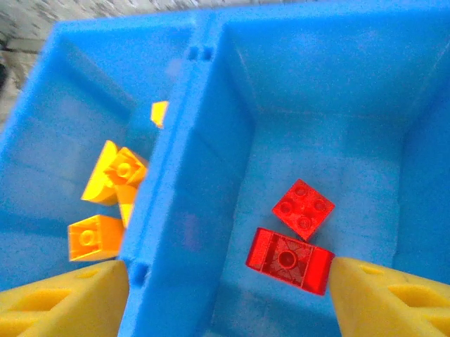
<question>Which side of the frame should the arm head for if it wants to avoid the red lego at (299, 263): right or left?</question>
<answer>left</answer>
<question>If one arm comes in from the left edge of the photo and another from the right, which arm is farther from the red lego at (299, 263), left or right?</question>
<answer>left</answer>
